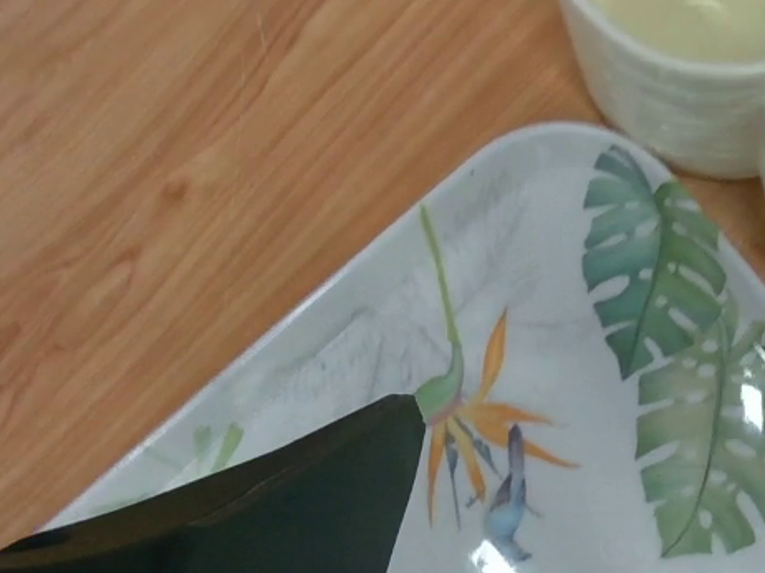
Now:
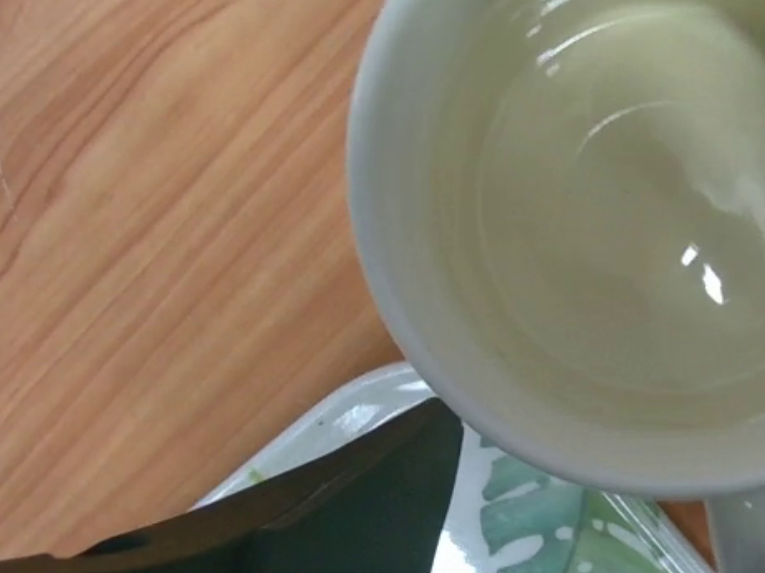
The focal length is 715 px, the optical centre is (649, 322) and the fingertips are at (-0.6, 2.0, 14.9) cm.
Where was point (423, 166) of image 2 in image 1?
out of view
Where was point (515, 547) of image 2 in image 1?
[608, 285]
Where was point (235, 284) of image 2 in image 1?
[411, 99]
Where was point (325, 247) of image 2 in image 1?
[477, 69]
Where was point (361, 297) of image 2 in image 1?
[501, 101]
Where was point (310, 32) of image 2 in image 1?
out of view
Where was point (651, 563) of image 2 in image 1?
[713, 298]
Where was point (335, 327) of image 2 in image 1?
[479, 127]
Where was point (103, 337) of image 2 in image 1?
[316, 142]
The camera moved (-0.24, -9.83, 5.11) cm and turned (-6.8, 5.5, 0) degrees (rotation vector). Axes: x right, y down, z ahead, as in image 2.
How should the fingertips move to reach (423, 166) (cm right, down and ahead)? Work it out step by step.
Same point in image 1: out of view, so can't triangulate
Depth ≈ 10.1 cm
Right of the camera = (x − centre x) × depth ÷ focal length = (423 − 649) × 10.1 ÷ 715 = -3.2 cm
Down from the camera = (y − centre y) × depth ÷ focal length = (166 − 322) × 10.1 ÷ 715 = -2.2 cm
Offset = (right, down, depth) − fingertips = (-3.2, -2.2, 10.1) − (-0.6, 2.0, 14.9) = (-2.6, -4.2, -4.8) cm
Between the fingers? no
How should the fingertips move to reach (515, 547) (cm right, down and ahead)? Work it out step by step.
Same point in image 1: (608, 285)
Lens distortion: small
With the camera's turn undone = (608, 285) rotated by (6.8, -5.5, 0) degrees = (537, 198)
Shift in y = 198 − 547 = -349 px
Pixels from centre = 198 − 322 = -124 px
Depth = (focal length × move down − pixels from centre × move ahead) ÷ shift = (715 × (-9.83) − (-124) × 5.11) ÷ (-349) = (-7028.45 − (-633.64)) ÷ (-349) = -6394.81 ÷ (-349) = 18.3 cm
Right of the camera = (x − centre x) × depth ÷ focal length = (515 − 649) × 18.3 ÷ 715 = -3.4 cm
Down from the camera = (y − centre y) × depth ÷ focal length = (547 − 322) × 18.3 ÷ 715 = 5.8 cm
Offset = (right, down, depth) − fingertips = (-3.4, 5.8, 18.3) − (-0.6, 2.0, 14.9) = (-2.8, 3.8, 3.4) cm
Between the fingers? no
